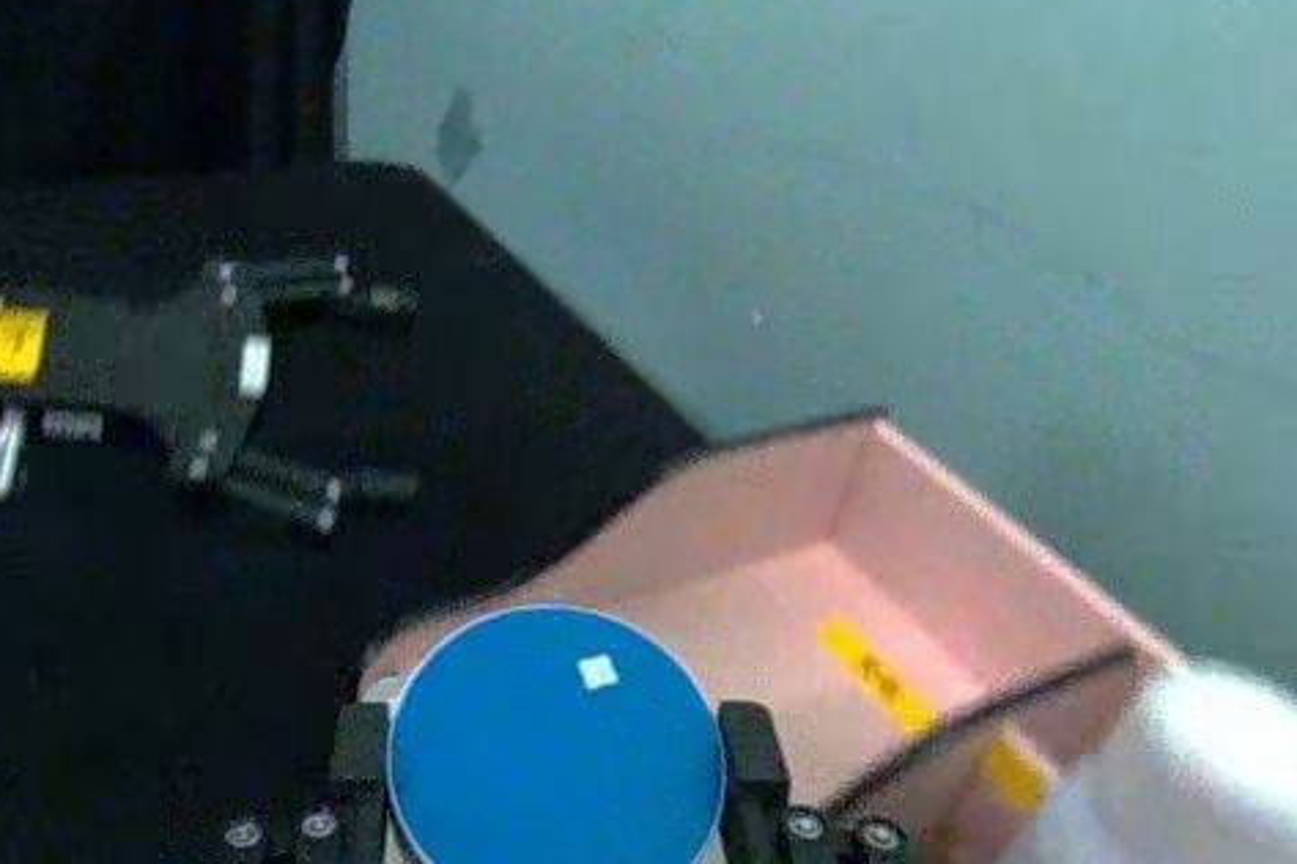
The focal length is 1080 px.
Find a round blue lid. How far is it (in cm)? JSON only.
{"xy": [555, 752], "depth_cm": 15.1}
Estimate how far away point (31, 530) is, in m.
0.471
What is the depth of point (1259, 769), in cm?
18.2
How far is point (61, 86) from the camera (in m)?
0.842
